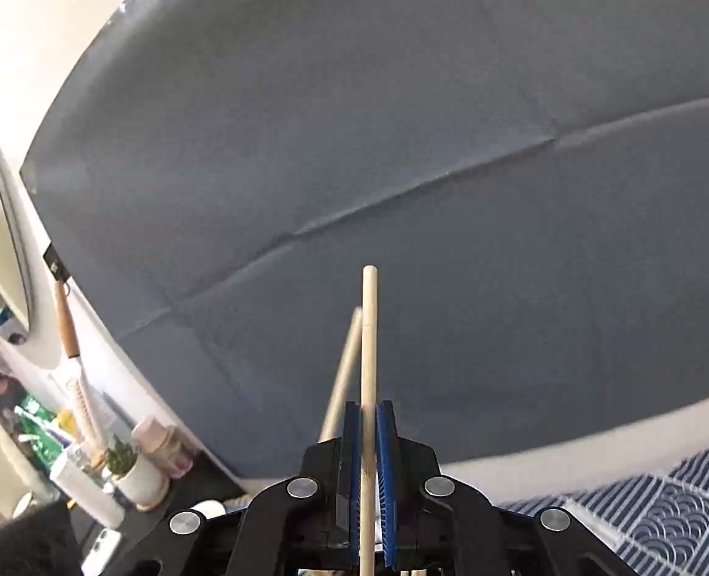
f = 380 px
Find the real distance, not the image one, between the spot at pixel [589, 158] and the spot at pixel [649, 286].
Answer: They're about 4.6 inches apart.
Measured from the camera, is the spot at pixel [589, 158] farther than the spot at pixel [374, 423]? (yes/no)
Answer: yes
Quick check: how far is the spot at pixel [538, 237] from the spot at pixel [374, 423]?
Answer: 8.1 inches
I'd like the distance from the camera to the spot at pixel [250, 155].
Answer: I'd say 11.2 inches.
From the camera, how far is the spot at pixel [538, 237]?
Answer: Close to 9.9 inches.
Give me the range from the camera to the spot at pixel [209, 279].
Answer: 14.2 inches or so.
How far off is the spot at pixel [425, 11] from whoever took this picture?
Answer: About 7.8 inches from the camera.
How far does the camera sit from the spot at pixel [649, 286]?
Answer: 9.4 inches, roughly.
